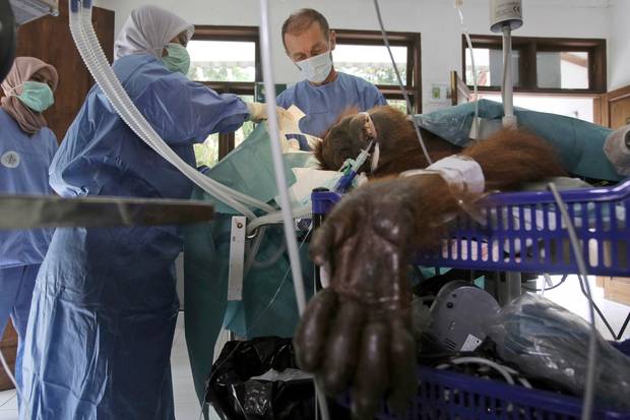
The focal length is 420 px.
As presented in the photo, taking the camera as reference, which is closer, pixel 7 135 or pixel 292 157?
pixel 292 157

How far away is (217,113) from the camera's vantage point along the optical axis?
1.09 m

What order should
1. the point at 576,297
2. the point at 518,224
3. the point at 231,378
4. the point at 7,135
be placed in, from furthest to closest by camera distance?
the point at 576,297 > the point at 7,135 > the point at 231,378 > the point at 518,224

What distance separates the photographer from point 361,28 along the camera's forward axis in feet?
10.6

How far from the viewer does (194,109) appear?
106 cm

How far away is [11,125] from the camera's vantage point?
1736mm

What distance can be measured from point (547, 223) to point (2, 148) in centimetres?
197

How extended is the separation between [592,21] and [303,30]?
10.4ft

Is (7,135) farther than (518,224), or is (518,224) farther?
(7,135)

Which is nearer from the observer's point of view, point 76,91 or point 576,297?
point 76,91

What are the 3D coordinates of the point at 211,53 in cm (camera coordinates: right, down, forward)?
(-81, -123, 329)

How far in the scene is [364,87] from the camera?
5.35 feet

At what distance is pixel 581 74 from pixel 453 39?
1.33m

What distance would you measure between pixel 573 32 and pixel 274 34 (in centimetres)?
248

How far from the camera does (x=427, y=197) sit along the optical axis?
52 centimetres

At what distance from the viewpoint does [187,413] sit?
1.54 meters

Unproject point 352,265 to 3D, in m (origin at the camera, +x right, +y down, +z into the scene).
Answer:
(0.04, 0.06, 0.41)

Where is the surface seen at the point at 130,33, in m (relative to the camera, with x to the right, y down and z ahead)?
(-0.54, -0.52, 1.23)

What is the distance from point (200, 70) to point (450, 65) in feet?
6.41

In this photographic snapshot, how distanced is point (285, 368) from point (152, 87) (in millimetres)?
731

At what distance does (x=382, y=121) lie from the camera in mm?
924

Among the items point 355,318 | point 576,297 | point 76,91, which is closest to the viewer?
point 355,318

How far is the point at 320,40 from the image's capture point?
1.55 m
